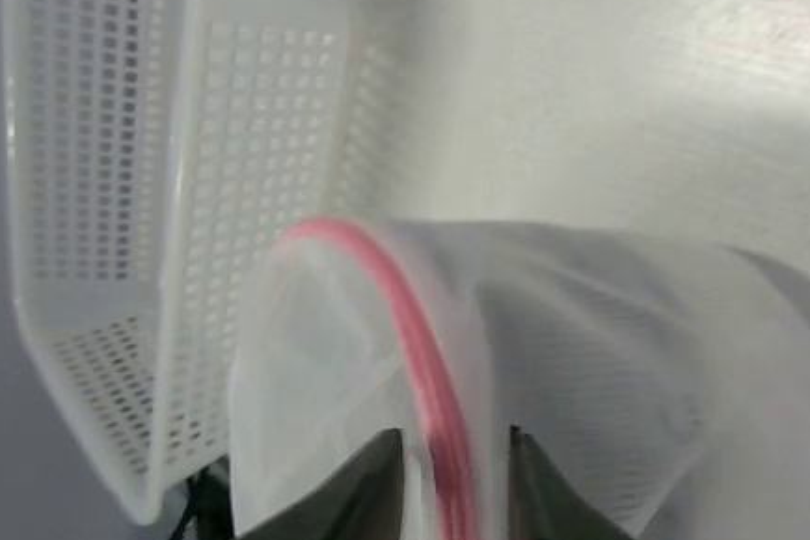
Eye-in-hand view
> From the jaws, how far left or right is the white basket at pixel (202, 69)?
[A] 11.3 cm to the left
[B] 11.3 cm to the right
A
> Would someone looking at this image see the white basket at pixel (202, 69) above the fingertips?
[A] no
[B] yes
B
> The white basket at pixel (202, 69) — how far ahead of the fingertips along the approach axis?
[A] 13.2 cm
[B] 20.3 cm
B
